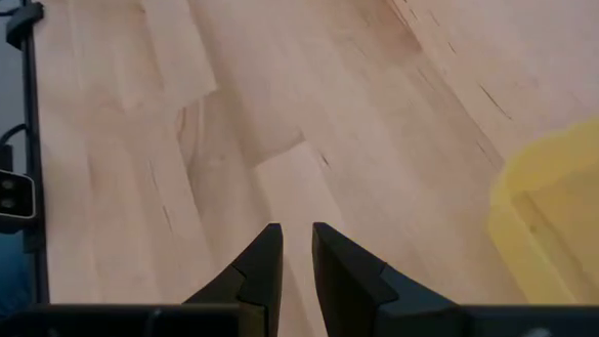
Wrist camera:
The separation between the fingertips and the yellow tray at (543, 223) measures fourteen centimetres.
